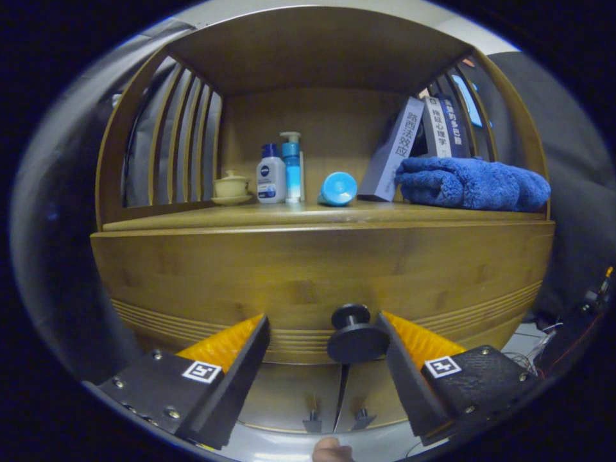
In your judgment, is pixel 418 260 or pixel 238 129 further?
pixel 238 129

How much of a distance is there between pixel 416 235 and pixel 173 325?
0.699 ft

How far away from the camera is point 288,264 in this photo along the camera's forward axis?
5.08 inches

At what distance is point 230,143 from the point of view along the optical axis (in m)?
0.47

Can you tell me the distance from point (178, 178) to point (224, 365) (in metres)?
0.36

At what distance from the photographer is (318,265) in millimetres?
129

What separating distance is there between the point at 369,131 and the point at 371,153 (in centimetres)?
6.7

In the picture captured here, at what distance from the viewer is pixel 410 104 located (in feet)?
0.95

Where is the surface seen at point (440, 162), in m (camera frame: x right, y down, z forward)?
(0.131, -0.081, 0.170)

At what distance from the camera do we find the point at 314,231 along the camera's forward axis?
0.13 metres

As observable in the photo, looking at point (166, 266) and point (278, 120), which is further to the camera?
point (278, 120)

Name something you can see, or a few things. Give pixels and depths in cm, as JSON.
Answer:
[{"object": "small cream teacup", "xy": [231, 187], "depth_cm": 38.9}, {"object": "round black knob", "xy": [357, 337], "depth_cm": 10.2}, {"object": "folded blue towel", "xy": [474, 183], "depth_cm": 13.2}, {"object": "blue pump bottle", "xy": [291, 168], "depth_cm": 40.6}, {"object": "countertop", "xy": [291, 215], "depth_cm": 13.3}]

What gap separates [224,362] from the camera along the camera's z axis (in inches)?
3.07

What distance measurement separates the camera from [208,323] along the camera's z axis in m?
0.14

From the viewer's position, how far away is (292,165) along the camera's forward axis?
0.41 m

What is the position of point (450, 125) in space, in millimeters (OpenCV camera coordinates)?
(262, -235, 280)

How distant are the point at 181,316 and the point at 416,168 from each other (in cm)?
31.0

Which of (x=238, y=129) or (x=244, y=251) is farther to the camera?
(x=238, y=129)
